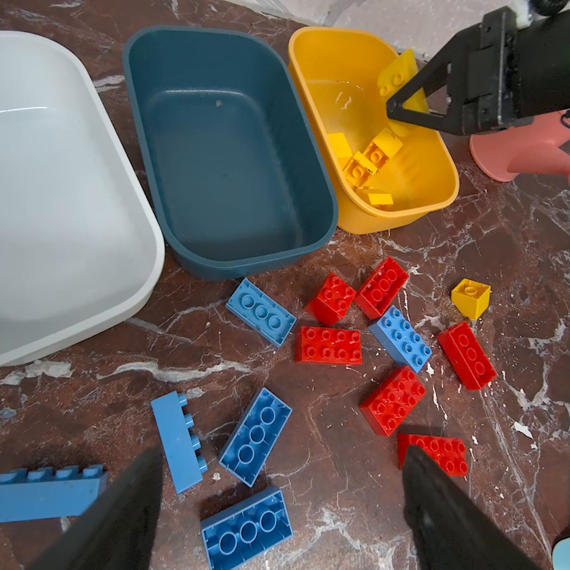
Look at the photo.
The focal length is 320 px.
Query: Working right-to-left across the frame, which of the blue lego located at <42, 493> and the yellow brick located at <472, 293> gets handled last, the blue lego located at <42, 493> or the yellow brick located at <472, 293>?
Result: The blue lego
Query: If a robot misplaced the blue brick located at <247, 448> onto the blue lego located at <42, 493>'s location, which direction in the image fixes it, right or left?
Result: Right
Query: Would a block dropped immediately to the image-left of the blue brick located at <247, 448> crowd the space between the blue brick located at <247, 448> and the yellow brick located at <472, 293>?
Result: No
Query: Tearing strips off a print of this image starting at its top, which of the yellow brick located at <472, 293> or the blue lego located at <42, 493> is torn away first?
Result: The yellow brick
